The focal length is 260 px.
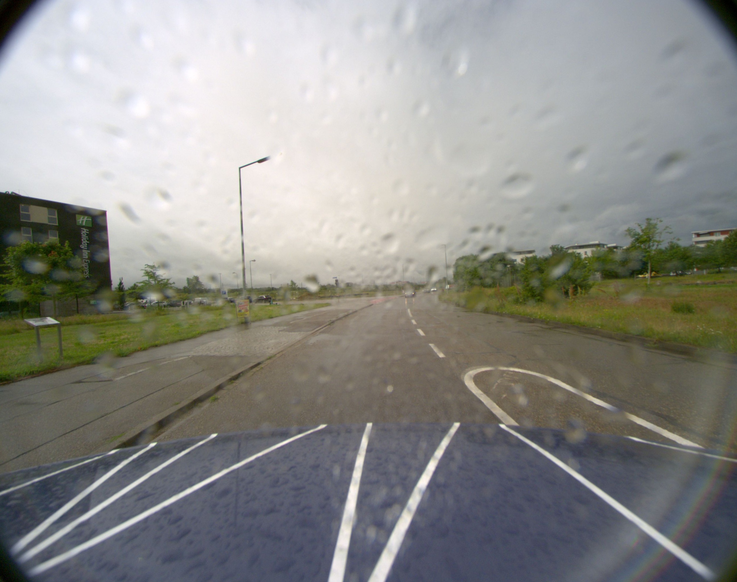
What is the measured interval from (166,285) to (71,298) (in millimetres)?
15179

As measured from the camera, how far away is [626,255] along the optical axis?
53067 mm

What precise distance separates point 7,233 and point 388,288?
199ft

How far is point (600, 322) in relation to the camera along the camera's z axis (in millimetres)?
8880

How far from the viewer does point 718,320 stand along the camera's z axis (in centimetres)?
701

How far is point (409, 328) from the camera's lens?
35.5 feet

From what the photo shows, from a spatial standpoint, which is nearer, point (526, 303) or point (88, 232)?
point (526, 303)

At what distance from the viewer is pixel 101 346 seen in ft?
29.6

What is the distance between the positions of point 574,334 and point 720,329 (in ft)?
9.68

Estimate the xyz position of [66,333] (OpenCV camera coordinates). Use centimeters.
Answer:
(-1680, 218, 1436)

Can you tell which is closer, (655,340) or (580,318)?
(655,340)

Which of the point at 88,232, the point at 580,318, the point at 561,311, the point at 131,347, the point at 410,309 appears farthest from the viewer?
the point at 88,232

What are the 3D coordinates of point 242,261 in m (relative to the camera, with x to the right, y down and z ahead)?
(-6.68, -1.70, 13.61)

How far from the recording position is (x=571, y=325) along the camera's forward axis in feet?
30.3

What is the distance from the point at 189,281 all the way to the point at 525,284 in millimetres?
53122

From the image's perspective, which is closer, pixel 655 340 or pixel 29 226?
pixel 655 340

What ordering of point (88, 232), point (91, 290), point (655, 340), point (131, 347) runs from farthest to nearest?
point (88, 232) > point (91, 290) > point (131, 347) > point (655, 340)

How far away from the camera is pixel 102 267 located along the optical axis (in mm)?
40568

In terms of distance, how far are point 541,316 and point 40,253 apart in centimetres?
2940

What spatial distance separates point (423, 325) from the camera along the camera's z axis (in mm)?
11465

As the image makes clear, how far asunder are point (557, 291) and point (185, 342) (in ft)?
59.7

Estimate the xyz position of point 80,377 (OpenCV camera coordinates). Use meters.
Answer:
(-5.97, 1.72, 5.33)

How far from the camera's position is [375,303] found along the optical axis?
29953 millimetres
